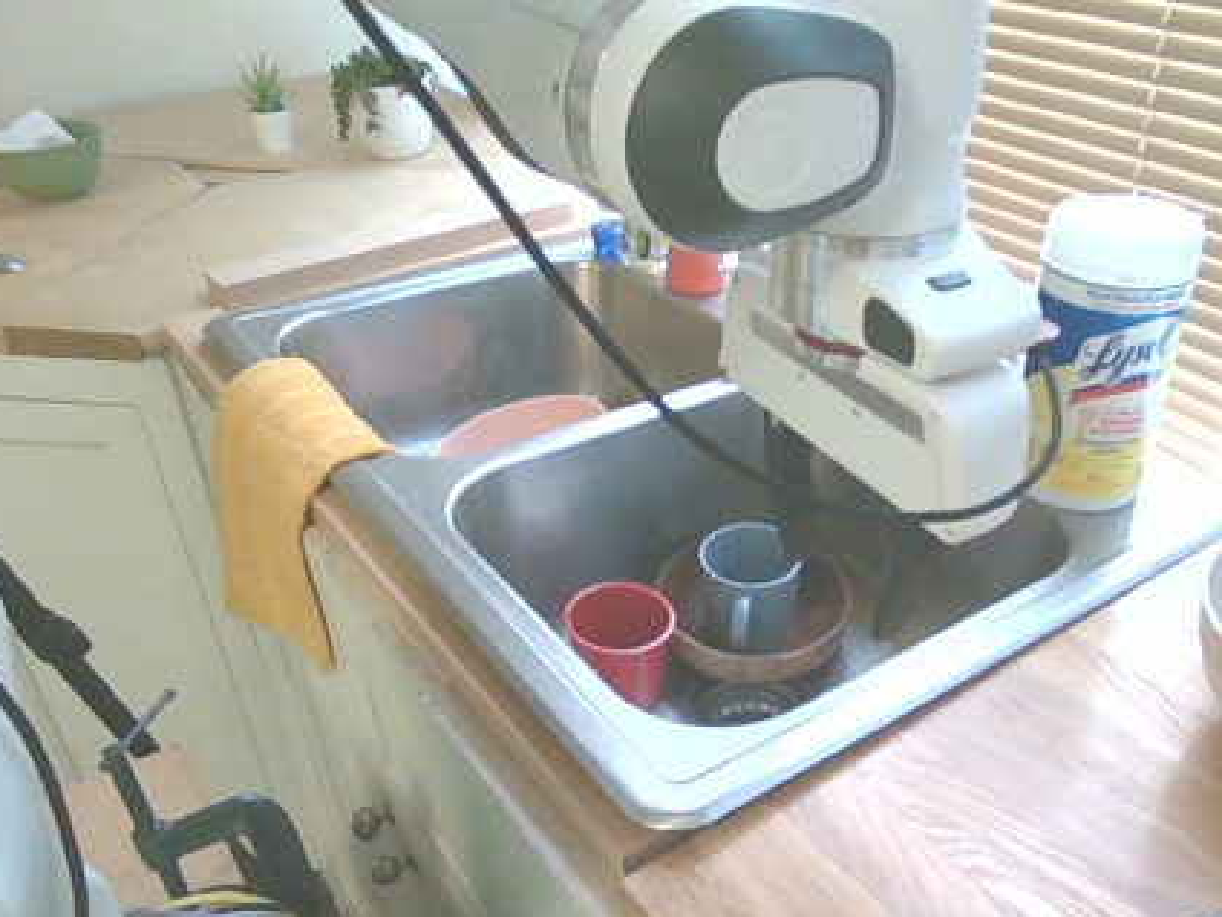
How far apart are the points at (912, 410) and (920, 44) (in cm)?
14.8
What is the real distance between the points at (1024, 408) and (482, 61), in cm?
26.2
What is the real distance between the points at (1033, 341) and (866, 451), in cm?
9.6
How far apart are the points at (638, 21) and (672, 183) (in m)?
0.06
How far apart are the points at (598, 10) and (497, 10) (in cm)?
5.8
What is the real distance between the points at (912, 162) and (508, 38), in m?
0.17
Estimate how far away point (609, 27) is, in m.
0.40
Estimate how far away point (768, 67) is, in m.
0.38
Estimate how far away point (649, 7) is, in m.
0.39
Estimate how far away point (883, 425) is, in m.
0.52
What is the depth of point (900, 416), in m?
0.51
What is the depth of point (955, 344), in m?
0.45
